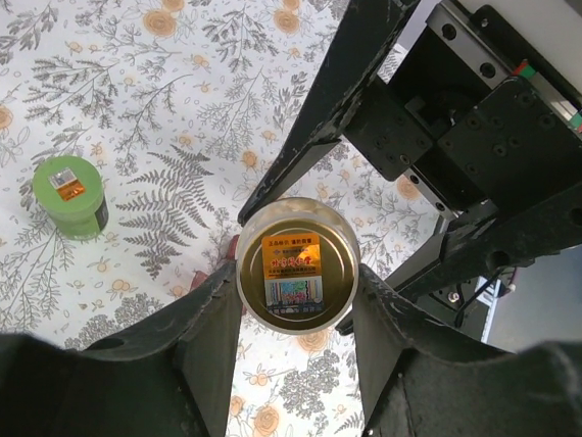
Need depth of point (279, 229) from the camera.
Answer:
12.8 cm
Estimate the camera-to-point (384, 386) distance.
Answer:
8.8 cm
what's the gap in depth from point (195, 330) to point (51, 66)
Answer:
36.5 cm
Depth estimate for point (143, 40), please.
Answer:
49.6 cm
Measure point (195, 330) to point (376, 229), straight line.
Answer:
48.3 cm
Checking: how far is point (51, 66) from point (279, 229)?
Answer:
45.0 cm
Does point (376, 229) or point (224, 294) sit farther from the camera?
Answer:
point (376, 229)
